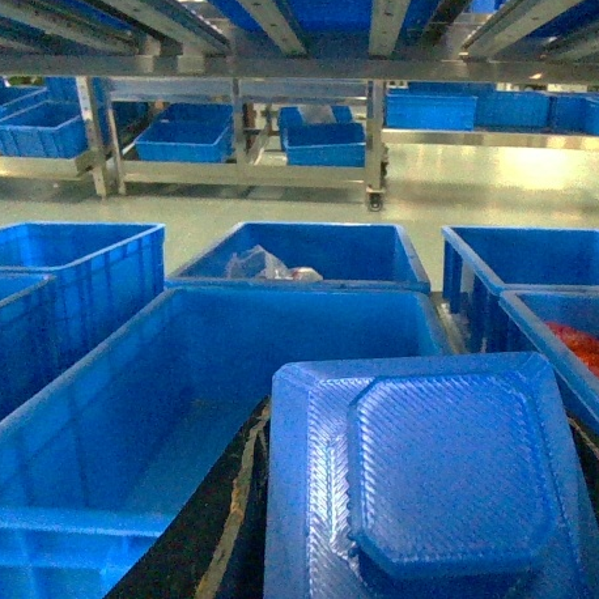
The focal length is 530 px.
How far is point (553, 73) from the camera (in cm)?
94.5
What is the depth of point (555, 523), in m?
0.067
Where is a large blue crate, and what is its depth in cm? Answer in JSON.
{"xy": [84, 429], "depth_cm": 42.4}
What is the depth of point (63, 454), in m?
0.396
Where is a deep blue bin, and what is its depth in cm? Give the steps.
Position in the image: (430, 480)
Opposite edges: (277, 476), (582, 476)
Apparent size = 582 − 277 = 305 px
Real size ≈ 4.1 cm
Distance from the camera = focal length × real size ÷ apparent size = 530 × 4.1 ÷ 305 = 7.1 cm
